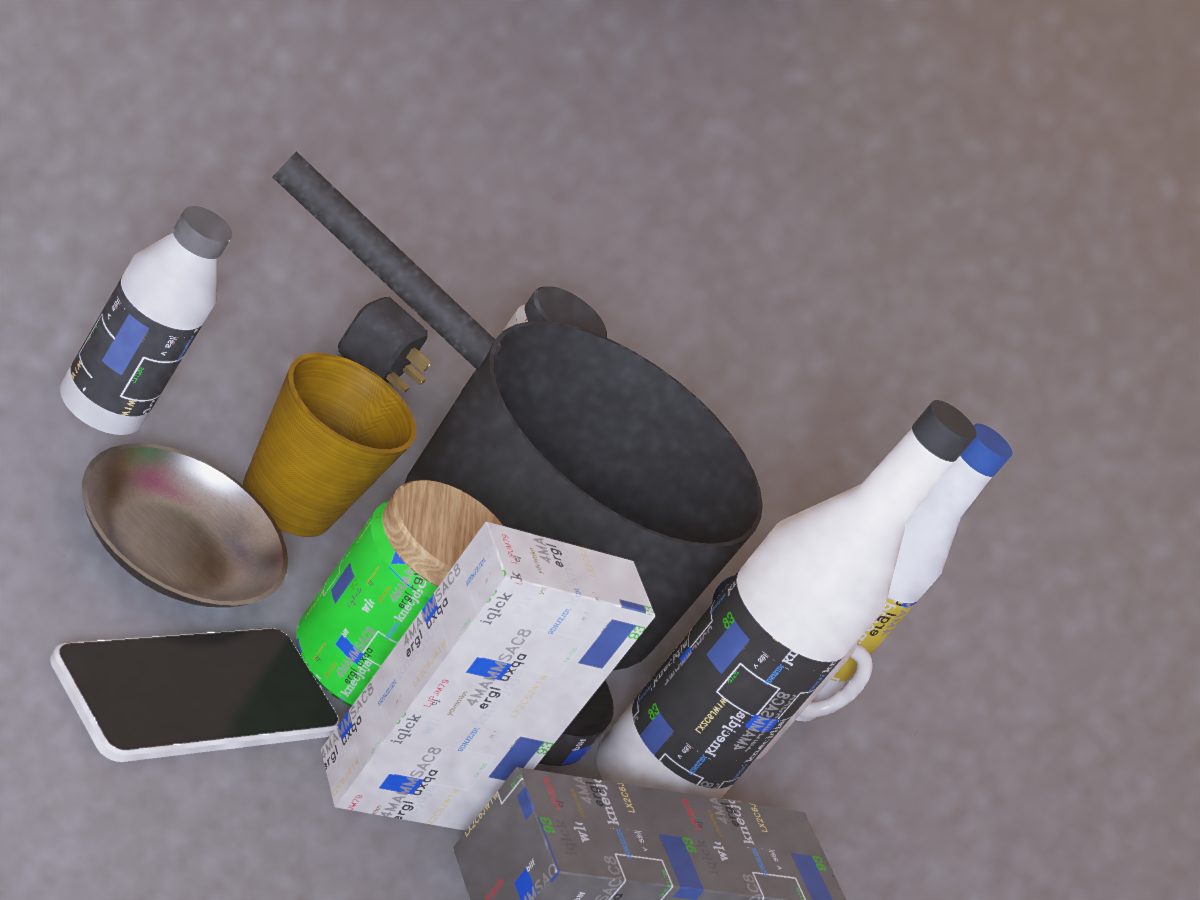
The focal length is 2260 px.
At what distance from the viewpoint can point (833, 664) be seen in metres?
1.263

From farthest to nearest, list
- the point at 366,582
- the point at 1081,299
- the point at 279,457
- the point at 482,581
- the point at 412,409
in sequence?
the point at 1081,299, the point at 412,409, the point at 279,457, the point at 366,582, the point at 482,581

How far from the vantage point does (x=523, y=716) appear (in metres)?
1.168

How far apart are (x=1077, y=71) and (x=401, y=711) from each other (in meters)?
2.248

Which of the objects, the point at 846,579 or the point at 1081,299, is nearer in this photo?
the point at 846,579

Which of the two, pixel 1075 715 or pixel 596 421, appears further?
pixel 1075 715

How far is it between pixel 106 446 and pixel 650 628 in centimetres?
34.7

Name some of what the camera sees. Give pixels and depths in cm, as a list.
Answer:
- bottle (147, 325): 126.6 cm
- box (485, 677): 113.9 cm

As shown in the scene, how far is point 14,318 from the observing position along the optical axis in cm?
134.0

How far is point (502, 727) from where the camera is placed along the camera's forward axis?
116.9 cm

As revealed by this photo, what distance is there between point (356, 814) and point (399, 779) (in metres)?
0.031

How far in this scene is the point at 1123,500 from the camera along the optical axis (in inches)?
81.89

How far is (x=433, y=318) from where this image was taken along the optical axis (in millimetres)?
1385

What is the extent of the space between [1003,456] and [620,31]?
999 millimetres

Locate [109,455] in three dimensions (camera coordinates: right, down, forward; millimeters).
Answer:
(-271, 3, 1253)

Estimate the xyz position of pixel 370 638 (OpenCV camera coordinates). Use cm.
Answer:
(-12.3, 10.1, 121.4)

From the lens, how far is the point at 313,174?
4.481 feet

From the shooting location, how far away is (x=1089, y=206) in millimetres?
2706
